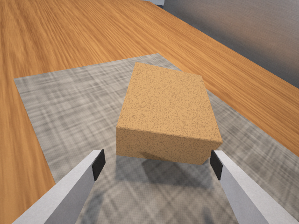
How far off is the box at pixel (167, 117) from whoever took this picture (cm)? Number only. 13.4
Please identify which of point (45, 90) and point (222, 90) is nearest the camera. point (45, 90)
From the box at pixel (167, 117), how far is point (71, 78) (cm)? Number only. 17.1
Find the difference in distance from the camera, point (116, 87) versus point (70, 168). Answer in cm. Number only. 8.8
